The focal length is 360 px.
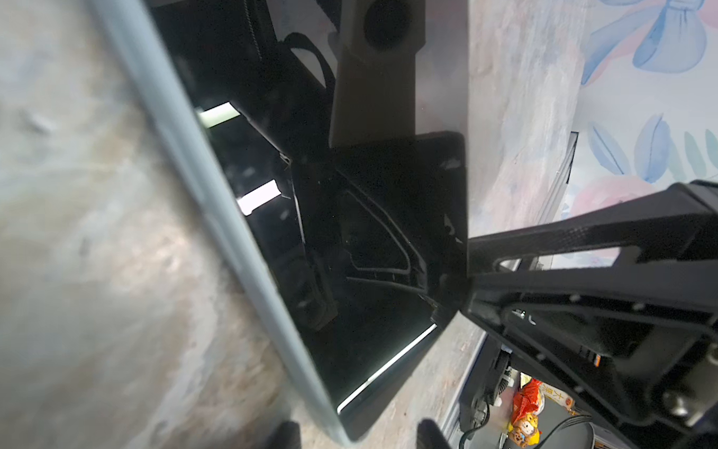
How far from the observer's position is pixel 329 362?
0.088 metres

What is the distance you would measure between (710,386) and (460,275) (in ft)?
0.245

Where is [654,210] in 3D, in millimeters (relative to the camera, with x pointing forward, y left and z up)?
(123, -102, 4)

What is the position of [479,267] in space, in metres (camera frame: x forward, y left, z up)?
(0.136, -0.046, -0.016)

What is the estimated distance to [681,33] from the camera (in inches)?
15.49

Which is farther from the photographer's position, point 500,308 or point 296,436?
point 500,308

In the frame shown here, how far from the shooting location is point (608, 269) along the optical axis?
0.106 metres

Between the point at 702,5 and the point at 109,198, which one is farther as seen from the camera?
the point at 702,5

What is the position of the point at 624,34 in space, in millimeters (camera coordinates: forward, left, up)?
(422, -310, 206)

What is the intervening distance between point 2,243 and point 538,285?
4.68 inches

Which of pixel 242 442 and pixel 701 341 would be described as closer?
pixel 242 442

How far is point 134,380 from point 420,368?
0.143 m

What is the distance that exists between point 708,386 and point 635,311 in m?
0.030

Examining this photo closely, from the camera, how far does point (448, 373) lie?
0.225 m

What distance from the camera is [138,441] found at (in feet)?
0.194

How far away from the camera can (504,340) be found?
124 mm

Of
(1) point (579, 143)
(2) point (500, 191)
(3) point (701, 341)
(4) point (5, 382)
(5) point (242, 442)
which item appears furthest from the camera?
(1) point (579, 143)

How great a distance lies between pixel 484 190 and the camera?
0.194 meters

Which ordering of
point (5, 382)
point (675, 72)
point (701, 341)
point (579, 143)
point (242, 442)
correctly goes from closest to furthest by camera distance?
point (5, 382) < point (242, 442) < point (701, 341) < point (675, 72) < point (579, 143)

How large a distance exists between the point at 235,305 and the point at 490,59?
5.62 inches

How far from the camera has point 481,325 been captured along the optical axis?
0.410 ft

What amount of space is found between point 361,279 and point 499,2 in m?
0.127

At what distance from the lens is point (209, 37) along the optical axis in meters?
0.050
